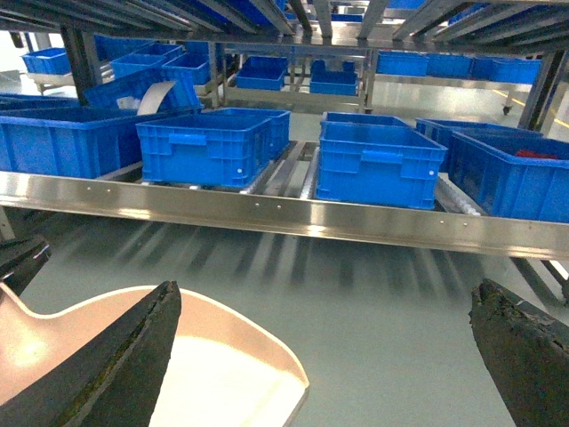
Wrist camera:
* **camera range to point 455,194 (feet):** 3.5
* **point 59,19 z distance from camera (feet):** 4.2
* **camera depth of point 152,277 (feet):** 3.8
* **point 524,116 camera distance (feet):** 4.7
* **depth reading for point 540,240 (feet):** 2.9
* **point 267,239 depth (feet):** 4.5
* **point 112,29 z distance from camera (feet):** 5.1
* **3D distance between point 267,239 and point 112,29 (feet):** 3.8
